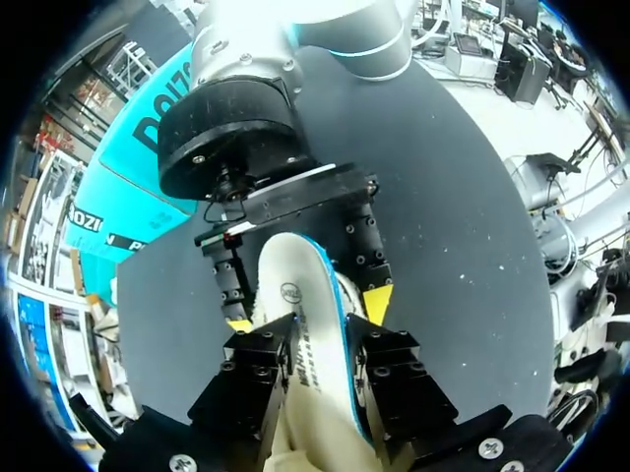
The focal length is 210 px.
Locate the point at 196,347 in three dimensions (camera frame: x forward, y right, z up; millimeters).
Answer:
(183, -142, -120)

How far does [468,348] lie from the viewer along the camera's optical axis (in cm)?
12.1

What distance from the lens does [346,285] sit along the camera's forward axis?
132 millimetres

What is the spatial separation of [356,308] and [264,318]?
6.0 centimetres

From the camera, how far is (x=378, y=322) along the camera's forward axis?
12.7 centimetres

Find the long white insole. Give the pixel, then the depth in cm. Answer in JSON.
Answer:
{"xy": [293, 280], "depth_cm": 11.8}

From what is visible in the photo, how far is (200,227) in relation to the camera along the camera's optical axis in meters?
0.224

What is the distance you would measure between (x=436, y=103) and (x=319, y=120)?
0.506 ft

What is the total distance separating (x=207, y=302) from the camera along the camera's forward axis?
0.193 metres

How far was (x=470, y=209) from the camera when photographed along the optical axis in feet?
0.493

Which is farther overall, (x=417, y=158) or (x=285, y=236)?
(x=417, y=158)

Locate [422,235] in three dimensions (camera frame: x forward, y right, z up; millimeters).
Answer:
(157, 84, 5)

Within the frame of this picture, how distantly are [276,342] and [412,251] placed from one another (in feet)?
0.411

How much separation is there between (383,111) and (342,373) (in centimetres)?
25.6

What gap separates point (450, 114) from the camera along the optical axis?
18.2 cm

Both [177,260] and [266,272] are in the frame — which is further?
[177,260]

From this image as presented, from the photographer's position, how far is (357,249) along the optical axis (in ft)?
0.412

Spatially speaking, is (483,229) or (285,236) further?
(483,229)
